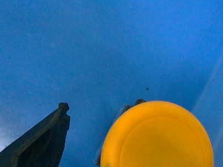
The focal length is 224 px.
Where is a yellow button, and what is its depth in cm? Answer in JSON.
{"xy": [157, 148], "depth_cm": 7.0}
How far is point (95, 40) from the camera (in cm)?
15.3
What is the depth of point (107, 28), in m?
0.158
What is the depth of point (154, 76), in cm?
15.4
